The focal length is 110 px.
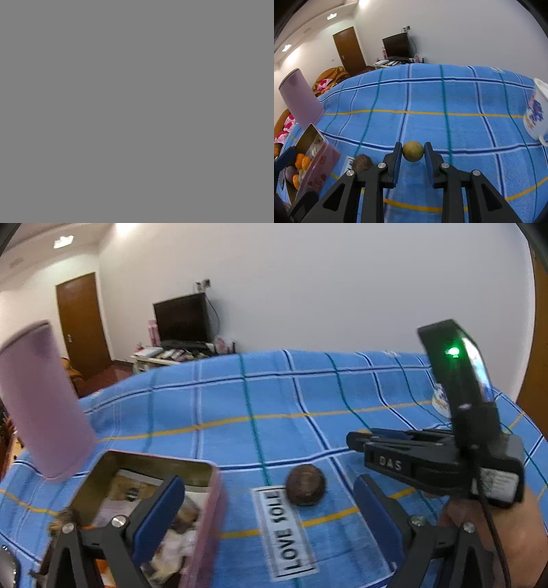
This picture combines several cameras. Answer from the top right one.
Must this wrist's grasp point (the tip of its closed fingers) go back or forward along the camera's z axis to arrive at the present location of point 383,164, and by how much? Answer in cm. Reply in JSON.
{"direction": "back", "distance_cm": 5.1}

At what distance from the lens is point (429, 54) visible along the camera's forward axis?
1.294 m

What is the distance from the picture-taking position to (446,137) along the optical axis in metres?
0.154

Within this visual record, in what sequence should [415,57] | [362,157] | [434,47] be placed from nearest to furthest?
[362,157] < [434,47] < [415,57]

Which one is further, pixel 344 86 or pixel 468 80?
pixel 344 86

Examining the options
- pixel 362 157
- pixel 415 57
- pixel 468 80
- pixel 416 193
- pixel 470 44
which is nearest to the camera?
pixel 416 193

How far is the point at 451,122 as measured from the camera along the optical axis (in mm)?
174

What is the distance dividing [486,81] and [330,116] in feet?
1.486

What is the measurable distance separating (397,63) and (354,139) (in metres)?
1.725

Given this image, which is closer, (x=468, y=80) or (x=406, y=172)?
(x=406, y=172)

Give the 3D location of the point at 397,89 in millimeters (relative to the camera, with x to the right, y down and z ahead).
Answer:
(-34, -64, 233)

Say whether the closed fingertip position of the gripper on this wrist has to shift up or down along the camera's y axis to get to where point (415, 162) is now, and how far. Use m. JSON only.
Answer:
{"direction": "down", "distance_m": 0.024}

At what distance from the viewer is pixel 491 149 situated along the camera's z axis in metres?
0.120

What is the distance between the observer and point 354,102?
248 millimetres

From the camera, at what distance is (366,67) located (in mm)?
3655

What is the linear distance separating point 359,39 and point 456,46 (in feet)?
12.410

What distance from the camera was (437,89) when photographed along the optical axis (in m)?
0.210

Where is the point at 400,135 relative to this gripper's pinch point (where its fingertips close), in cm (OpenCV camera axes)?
(-2.1, -0.8, 4.4)

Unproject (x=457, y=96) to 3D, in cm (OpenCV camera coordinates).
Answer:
(9.2, -4.3, 19.8)

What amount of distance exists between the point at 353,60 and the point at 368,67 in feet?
2.247

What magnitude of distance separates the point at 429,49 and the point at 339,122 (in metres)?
1.462

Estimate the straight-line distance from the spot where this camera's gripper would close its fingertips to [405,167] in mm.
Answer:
33

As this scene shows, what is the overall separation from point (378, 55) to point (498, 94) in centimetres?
303.8

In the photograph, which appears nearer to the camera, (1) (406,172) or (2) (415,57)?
(1) (406,172)

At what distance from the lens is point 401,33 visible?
3.959 feet

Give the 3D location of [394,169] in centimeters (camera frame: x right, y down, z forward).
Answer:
(-1.4, 4.0, 7.5)

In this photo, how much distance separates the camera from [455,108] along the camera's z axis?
19.4 centimetres
